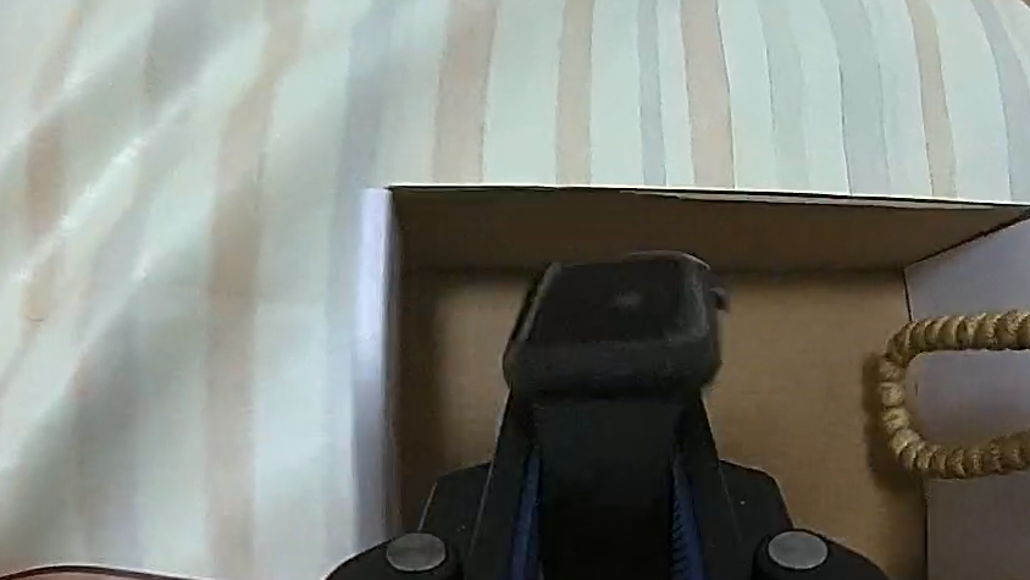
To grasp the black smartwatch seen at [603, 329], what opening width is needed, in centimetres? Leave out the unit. 2.8
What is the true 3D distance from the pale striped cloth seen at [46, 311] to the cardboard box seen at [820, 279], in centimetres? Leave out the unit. 24.4
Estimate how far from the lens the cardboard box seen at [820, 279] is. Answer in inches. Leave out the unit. 9.5
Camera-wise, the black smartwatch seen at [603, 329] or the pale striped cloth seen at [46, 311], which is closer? black smartwatch
